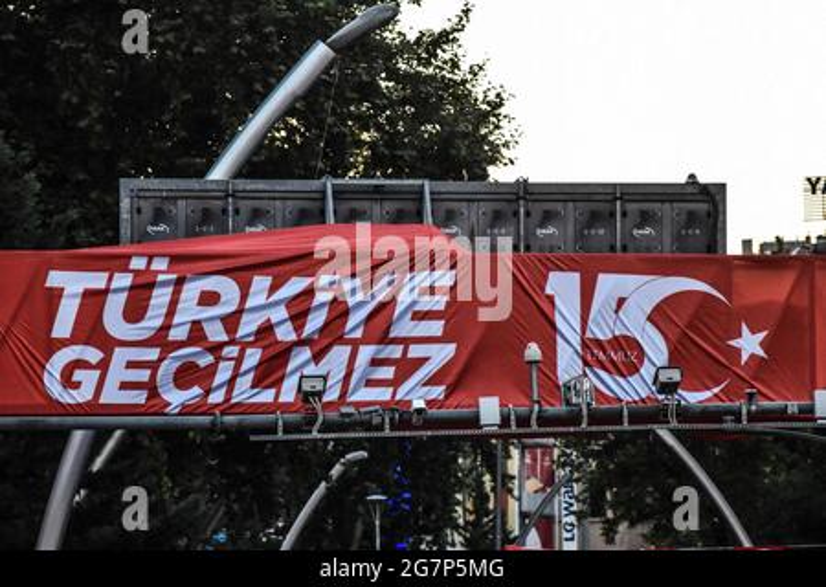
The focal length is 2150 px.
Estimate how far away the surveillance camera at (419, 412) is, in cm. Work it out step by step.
Opposite edges: (419, 398), (419, 425)
Real span ≈ 31.0 cm
Apparent span = 425 - 398 = 27 px
Depth = focal length * real span / apparent span = 2150 * 31.0 / 27 = 2468.5 cm
